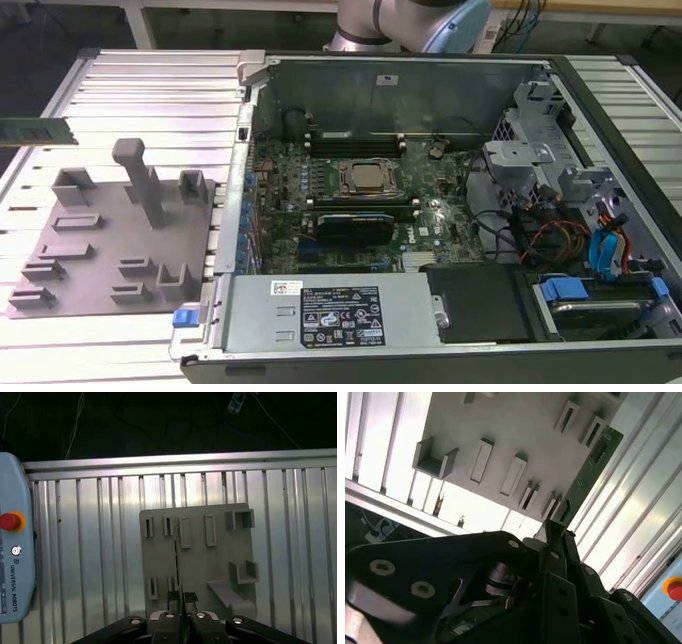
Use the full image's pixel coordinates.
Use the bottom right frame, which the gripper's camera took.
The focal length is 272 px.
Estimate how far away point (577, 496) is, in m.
0.166
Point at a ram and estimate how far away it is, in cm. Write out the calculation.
Pixel: (593, 460)
Endpoints: (562, 521), (615, 430)
Size in the image = sqrt((615 - 562)^2 + (521 - 430)^2) = 105 px
Actual size: about 6.2 cm
Distance = focal length * actual size / size in the image = 272 * 6.2 / 105 = 16.1 cm
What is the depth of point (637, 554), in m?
0.432
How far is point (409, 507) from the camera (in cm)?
40.2
